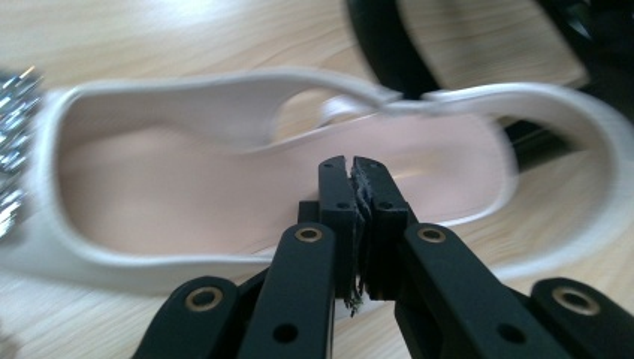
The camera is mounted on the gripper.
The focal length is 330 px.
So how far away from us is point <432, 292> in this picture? Approximately 2.3 in
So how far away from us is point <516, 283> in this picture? Approximately 8.1 in
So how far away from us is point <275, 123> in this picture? Approximately 7.2 in
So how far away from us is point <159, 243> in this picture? Approximately 5.9 in
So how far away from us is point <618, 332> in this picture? Approximately 2.0 in
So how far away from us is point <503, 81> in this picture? Approximately 10.6 in
